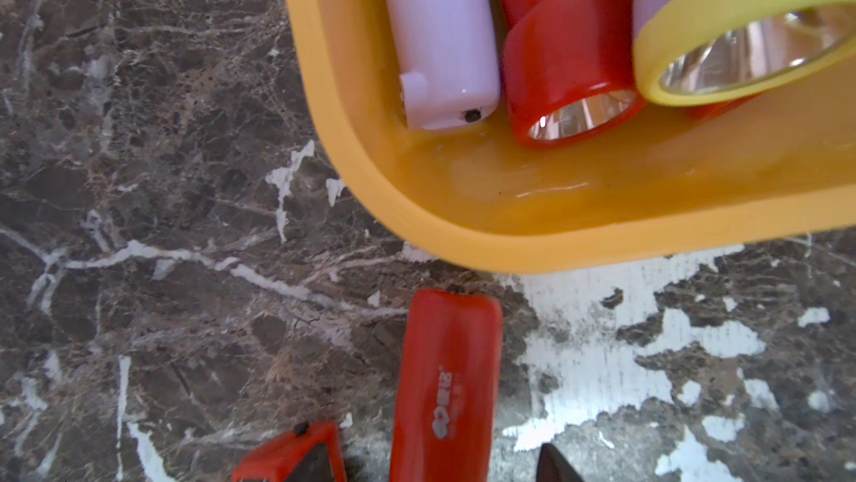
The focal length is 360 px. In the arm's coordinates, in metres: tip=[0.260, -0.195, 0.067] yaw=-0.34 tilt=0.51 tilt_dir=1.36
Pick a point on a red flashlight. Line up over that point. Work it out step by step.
Red flashlight: pixel (446, 385)
Spot straight below the gripper: (437, 430)
Error right in the picture ~ 0.003 m
Error up in the picture ~ 0.013 m
Picture right, in the arm's axes = (cos(yaw), sin(yaw)) = (cos(-0.34), sin(-0.34)) = (0.943, -0.333)
Picture up, in the arm's axes = (-sin(yaw), cos(yaw)) = (0.333, 0.943)
Move = error right * picture right + error up * picture up = 0.003 * (0.943, -0.333) + 0.013 * (0.333, 0.943) = (0.007, 0.011) m
Goal = tip + move = (0.260, -0.195) + (0.007, 0.011) = (0.267, -0.184) m
Distance to move = sqrt(0.007**2 + 0.011**2) = 0.013 m
Lined up to begin with (within 0.02 m)? 0.013 < 0.02, so yes
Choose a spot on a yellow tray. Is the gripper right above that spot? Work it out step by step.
Yellow tray: pixel (485, 252)
Spot straight below the gripper: (437, 430)
Error right in the picture ~ 0.013 m
Error up in the picture ~ 0.051 m
Picture right, in the arm's axes = (cos(yaw), sin(yaw)) = (cos(-0.34), sin(-0.34)) = (0.943, -0.333)
Picture up, in the arm's axes = (-sin(yaw), cos(yaw)) = (0.333, 0.943)
Move = error right * picture right + error up * picture up = 0.013 * (0.943, -0.333) + 0.051 * (0.333, 0.943) = (0.029, 0.044) m
Goal = tip + move = (0.260, -0.195) + (0.029, 0.044) = (0.289, -0.151) m
Distance to move = sqrt(0.029**2 + 0.044**2) = 0.053 m
Lined up (within 0.02 m)? 0.053 >= 0.02, so no
